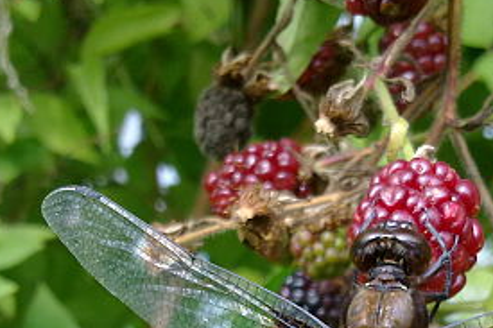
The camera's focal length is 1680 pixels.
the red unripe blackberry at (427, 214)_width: 1.1 cm
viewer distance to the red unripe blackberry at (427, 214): 14.1 cm
